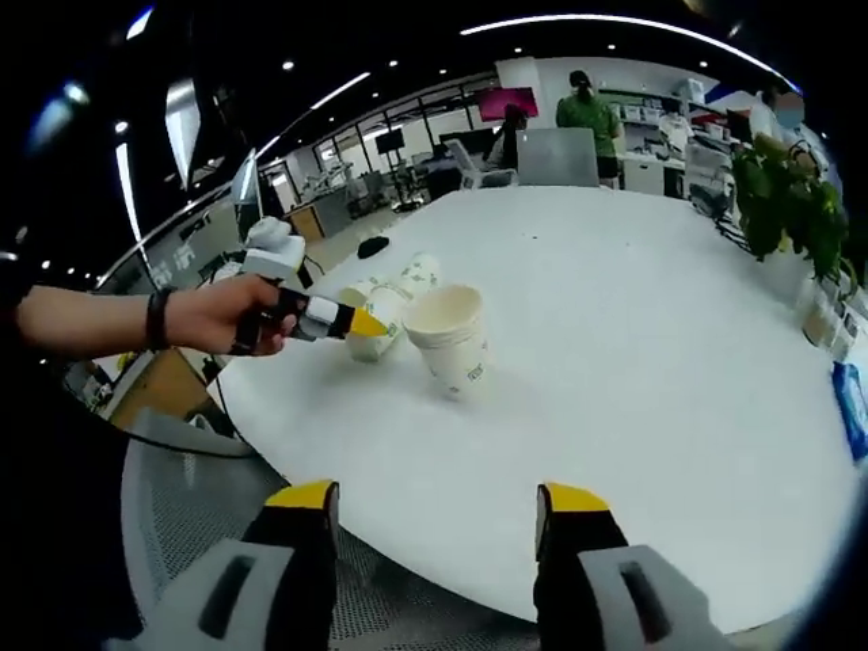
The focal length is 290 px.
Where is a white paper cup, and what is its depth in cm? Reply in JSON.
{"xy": [441, 322], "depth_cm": 23.0}
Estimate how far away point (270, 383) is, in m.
0.407
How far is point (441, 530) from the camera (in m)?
0.194
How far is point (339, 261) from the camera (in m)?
3.087
